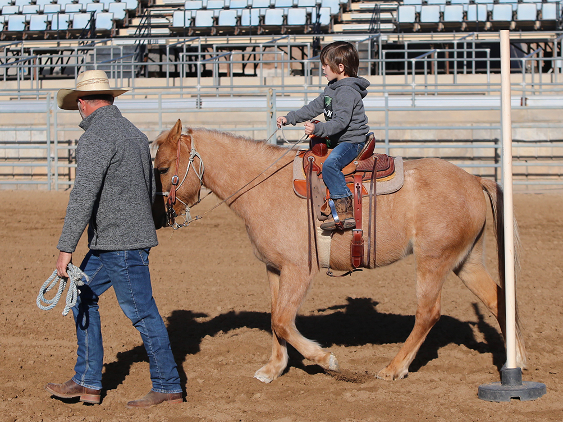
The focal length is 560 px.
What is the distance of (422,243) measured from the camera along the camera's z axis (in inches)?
153

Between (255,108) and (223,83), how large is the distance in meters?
3.38

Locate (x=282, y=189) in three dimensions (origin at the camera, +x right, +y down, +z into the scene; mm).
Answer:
(4, -151, 4012)

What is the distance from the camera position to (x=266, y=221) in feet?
12.9

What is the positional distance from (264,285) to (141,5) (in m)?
18.8

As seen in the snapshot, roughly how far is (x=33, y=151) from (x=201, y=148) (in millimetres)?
11590

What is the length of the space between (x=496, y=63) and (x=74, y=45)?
14.5 meters

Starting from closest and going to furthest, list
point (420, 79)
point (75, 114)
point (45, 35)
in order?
point (75, 114)
point (420, 79)
point (45, 35)

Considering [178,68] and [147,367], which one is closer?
[147,367]

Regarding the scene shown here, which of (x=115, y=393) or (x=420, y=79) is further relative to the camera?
(x=420, y=79)

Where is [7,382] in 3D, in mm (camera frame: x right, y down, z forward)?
(-1863, 1167, 3807)

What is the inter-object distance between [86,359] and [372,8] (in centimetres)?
1939

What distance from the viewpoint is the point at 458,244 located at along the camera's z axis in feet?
12.9

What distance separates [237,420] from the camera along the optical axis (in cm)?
327

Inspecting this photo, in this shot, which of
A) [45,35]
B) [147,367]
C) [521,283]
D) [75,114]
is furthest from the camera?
[45,35]

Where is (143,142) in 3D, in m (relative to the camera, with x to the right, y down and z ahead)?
(-0.84, -0.42, 3.42)

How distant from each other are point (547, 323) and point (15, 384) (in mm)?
4323

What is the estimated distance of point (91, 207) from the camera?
10.5 feet

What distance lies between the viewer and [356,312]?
5.51 m

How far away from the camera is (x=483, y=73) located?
57.1 ft

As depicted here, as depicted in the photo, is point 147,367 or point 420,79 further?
point 420,79

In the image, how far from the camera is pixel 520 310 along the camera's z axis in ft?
17.6

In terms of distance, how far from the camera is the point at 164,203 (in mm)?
3902
